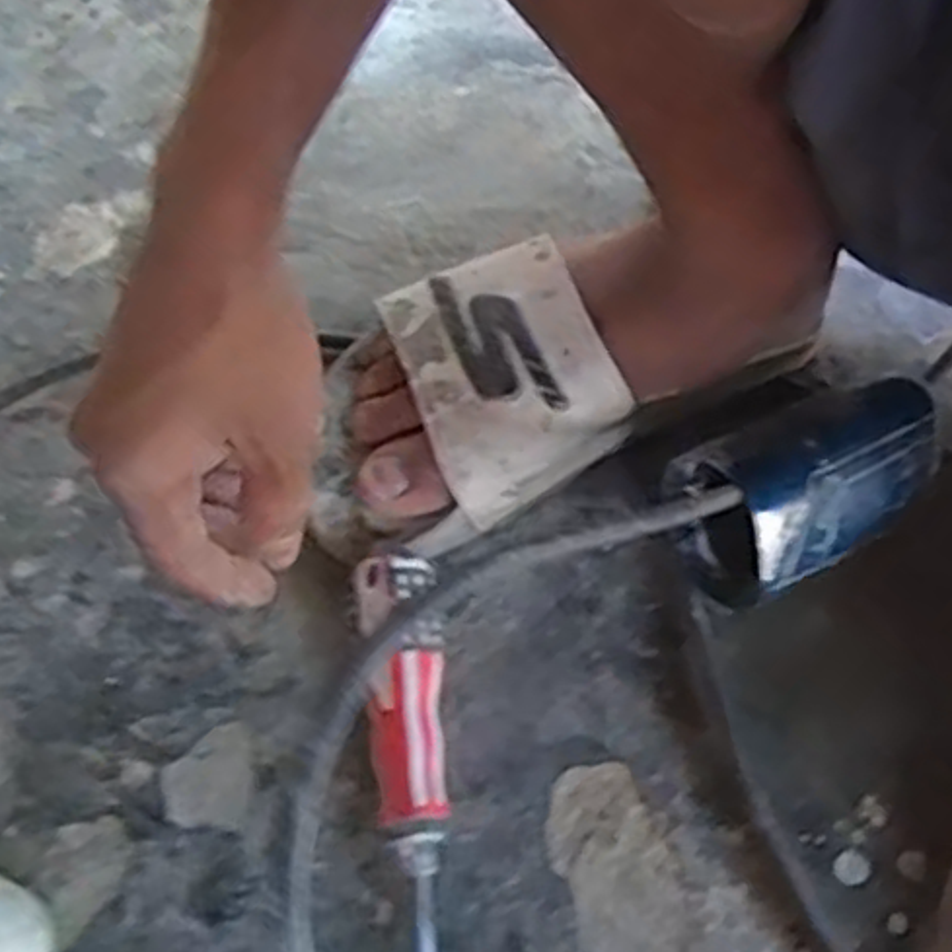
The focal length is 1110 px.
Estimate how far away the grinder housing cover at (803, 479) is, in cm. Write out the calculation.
Opposite edges: (680, 546), (937, 432)
True size ≈ 11.2 cm
Apparent size = √((937 − 680)² + (546 − 432)²) = 281 px
Distance from the camera = focal length × true size ÷ apparent size = 1110 × 11.2 ÷ 281 = 44.2 cm
